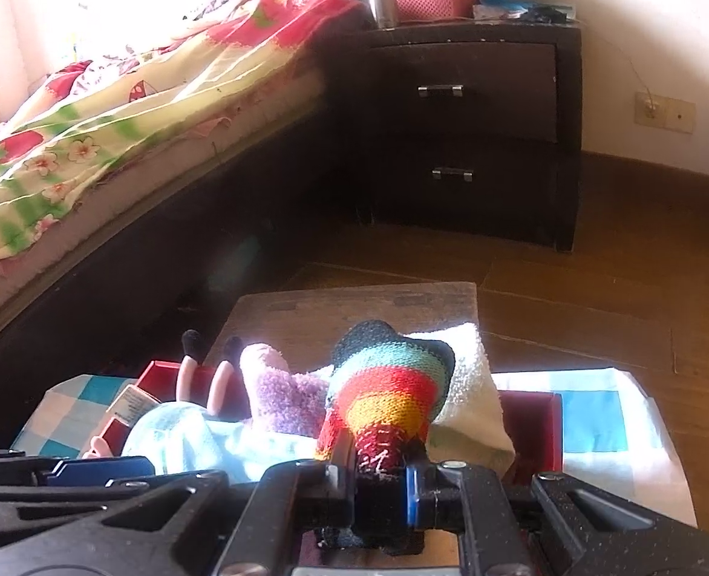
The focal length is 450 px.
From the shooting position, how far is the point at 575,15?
81.3 cm

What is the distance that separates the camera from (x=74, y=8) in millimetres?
1647

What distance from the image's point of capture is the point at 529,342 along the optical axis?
71.5 cm

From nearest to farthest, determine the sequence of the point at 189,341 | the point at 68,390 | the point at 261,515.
the point at 261,515
the point at 189,341
the point at 68,390

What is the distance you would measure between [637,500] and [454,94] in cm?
78.6

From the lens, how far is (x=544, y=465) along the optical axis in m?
0.200

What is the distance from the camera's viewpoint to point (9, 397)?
0.448 m

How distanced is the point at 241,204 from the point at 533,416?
0.692m

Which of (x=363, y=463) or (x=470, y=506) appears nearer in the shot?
(x=470, y=506)

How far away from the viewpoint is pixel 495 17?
0.824 metres

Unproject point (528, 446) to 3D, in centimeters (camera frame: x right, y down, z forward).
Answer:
(9.8, 8.8, 23.0)

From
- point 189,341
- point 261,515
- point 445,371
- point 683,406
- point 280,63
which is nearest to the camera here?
point 261,515

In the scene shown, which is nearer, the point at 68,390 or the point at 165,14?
the point at 68,390

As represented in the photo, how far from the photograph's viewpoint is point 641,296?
750 mm

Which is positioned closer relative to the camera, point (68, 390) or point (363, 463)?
point (363, 463)

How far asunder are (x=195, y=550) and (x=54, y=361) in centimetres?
59.6

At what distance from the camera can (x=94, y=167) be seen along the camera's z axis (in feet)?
1.746

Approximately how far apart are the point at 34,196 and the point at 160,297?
0.906ft

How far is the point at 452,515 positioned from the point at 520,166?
875 millimetres

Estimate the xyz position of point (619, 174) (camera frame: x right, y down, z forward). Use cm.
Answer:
(71.0, -32.8, 104.8)

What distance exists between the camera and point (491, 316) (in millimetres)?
785

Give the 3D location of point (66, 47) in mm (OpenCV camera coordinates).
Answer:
(-1562, -1358, 1830)

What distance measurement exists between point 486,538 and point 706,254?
1110mm
